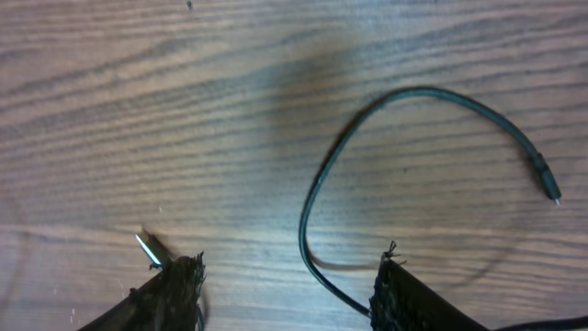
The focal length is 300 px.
> Is pixel [484, 285] less than 40cm out from the lens? Answer yes or no.
yes
> At what distance from the camera does pixel [570, 65] appear (centimetres)?
15.0cm
> How far is it from pixel [400, 239] over to pixel [426, 85] (centimetres)?
9.7cm
> Work out how far pixel [320, 219] is from the camera's viewpoint. I need it in centimetres.
19.4cm
> Please tell me the depth of pixel [445, 186] as seen from the camera. I need it in centimetres.
17.8cm
> From this vantage point, how far off is pixel [88, 37] (centimetres)?
16.8cm
> How far off is pixel [400, 239] from whoever took this picture (centimetres)?
19.4cm
